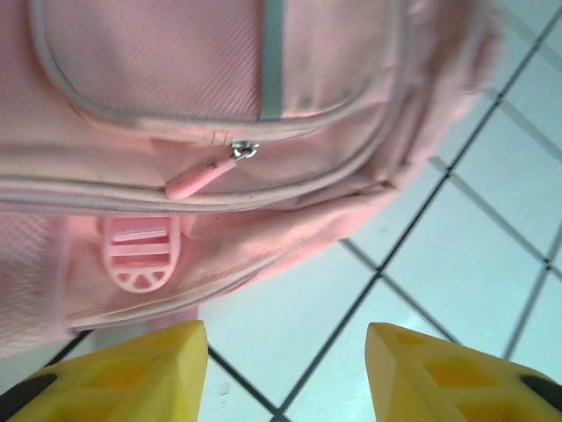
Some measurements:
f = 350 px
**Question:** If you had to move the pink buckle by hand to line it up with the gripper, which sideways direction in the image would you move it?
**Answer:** right

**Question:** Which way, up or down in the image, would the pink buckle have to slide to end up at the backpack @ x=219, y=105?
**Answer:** up

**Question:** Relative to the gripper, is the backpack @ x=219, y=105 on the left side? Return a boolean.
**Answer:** true

